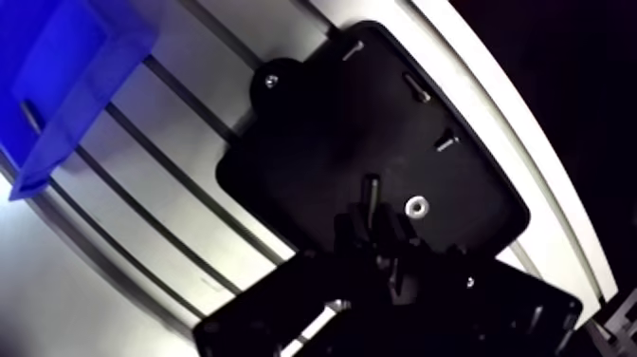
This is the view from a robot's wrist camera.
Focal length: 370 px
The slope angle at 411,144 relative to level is 0°.
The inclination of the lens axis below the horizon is 70°.
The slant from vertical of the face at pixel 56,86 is 90°.
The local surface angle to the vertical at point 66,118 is 2°.
